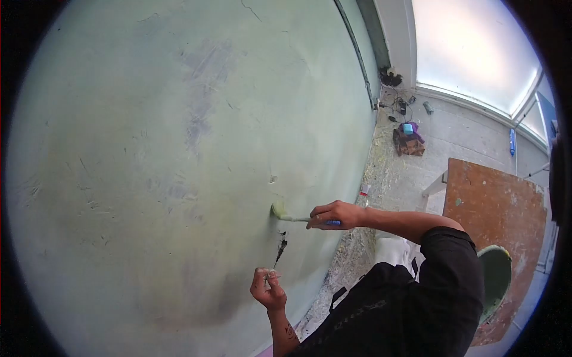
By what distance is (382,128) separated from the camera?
1.382 metres

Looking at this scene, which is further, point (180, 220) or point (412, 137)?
point (412, 137)

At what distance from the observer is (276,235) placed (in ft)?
1.836

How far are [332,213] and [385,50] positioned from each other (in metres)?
1.337

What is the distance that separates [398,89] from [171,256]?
1.875 metres

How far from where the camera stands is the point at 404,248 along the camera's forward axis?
570 millimetres

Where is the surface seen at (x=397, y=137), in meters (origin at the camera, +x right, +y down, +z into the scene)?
(0.928, -0.349, 1.268)

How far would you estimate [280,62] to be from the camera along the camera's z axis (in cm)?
36.7

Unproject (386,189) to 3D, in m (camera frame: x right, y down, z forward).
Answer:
(0.809, 0.082, 1.290)

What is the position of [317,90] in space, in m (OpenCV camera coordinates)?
(0.102, -0.282, 0.525)

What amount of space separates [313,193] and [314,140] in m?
0.208

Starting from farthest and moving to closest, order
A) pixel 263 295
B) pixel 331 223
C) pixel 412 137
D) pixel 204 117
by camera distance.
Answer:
pixel 412 137
pixel 331 223
pixel 263 295
pixel 204 117

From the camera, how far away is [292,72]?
408mm

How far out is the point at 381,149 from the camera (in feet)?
4.485

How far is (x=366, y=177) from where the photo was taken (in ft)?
4.540

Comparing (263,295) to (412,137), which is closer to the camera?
(263,295)

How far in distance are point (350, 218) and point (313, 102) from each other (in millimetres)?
357

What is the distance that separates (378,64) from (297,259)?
1536 mm

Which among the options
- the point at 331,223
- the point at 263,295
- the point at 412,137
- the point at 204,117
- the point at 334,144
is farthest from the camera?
the point at 412,137

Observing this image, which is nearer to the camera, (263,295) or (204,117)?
(204,117)

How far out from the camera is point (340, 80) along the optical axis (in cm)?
64.0

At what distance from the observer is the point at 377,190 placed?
1.314 metres

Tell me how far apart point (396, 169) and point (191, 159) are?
4.758 ft
